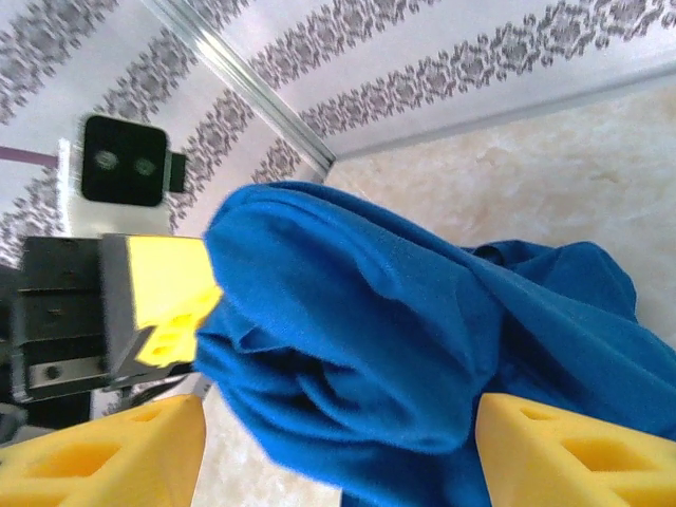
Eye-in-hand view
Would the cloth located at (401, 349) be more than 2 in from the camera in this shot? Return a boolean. true
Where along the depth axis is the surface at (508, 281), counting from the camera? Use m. 0.141
